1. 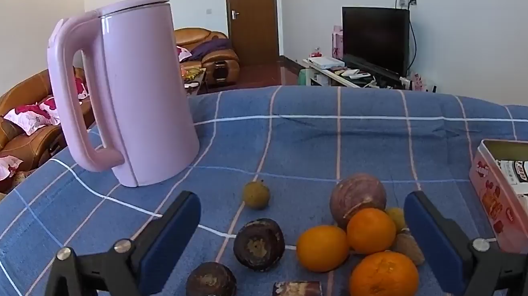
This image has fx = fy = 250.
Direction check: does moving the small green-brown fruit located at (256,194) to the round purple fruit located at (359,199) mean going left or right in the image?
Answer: right
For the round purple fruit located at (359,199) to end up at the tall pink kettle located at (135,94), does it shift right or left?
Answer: left
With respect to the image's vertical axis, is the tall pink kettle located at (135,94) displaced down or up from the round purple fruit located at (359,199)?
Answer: up
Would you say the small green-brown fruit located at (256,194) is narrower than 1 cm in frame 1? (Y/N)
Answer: N
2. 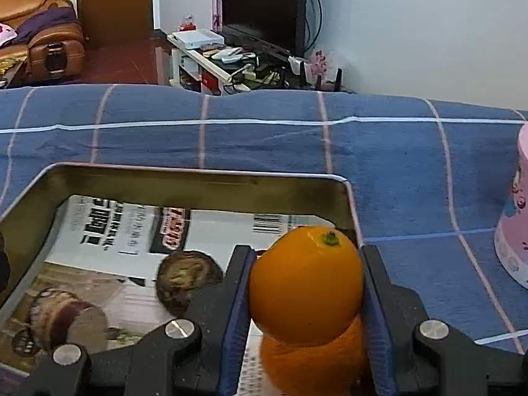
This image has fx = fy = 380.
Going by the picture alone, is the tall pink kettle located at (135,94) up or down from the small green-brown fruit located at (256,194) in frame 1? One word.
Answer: up
